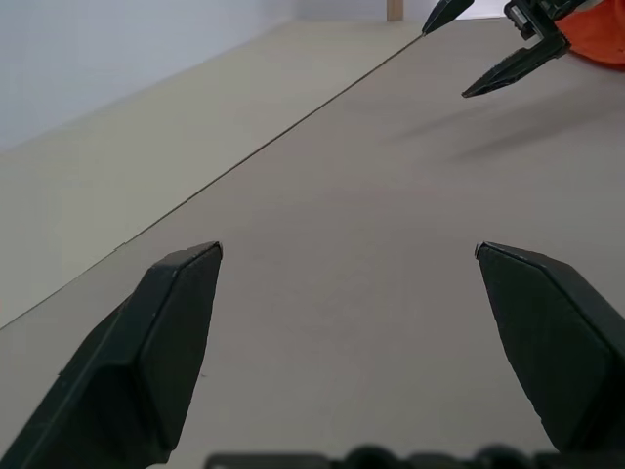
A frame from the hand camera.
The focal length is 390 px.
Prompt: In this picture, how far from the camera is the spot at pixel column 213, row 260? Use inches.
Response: Somewhere near 3.8 in.

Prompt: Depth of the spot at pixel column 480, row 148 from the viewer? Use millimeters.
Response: 349 mm from the camera.

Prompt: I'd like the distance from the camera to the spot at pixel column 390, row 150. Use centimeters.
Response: Close to 37.7 cm.

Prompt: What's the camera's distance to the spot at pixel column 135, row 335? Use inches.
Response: Estimated at 2.4 in.

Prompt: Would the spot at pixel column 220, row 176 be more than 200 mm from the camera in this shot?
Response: Yep

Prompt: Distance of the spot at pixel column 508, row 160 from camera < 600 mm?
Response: Yep

